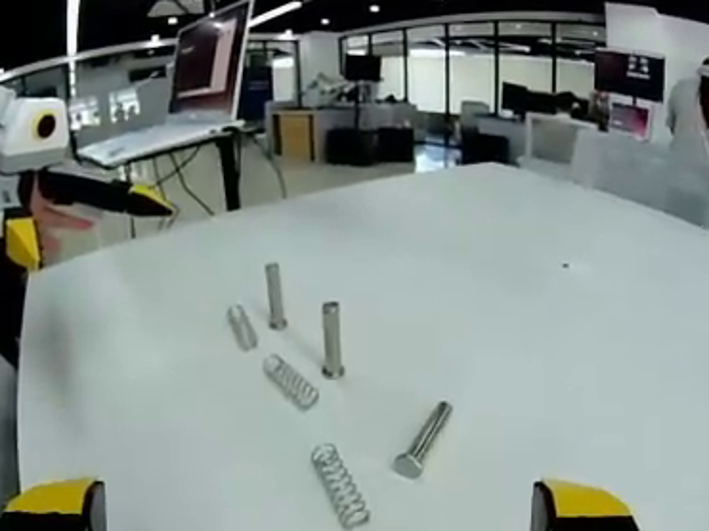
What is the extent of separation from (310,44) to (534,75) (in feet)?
10.509

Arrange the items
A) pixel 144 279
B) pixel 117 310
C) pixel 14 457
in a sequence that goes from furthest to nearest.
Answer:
1. pixel 144 279
2. pixel 117 310
3. pixel 14 457

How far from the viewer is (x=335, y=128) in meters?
5.031

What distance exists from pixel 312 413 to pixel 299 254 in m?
0.282

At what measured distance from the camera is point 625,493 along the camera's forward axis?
0.570 feet

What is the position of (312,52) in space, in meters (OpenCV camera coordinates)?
(-0.535, -3.220, 5.485)

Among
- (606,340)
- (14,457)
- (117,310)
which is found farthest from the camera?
(117,310)

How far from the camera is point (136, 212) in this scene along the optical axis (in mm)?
344

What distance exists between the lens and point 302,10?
509.2cm

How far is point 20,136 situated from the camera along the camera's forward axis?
24.1cm

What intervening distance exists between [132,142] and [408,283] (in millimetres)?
581

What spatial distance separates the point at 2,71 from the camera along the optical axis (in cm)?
354.8

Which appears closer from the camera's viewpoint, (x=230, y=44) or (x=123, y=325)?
(x=123, y=325)

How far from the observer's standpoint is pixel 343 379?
11.19 inches

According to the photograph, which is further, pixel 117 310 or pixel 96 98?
pixel 96 98

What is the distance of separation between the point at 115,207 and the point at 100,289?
15.6 centimetres

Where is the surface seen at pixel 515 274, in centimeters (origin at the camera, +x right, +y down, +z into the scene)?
(19.0, 0.6, 45.4)

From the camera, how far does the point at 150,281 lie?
0.444 metres

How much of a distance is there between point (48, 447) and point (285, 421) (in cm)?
17.3

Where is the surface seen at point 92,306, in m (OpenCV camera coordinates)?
(-0.295, 0.040, 0.389)

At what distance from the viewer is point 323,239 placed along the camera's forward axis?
1.826ft

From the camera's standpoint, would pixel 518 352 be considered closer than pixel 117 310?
Yes

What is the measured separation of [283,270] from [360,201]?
0.311 metres
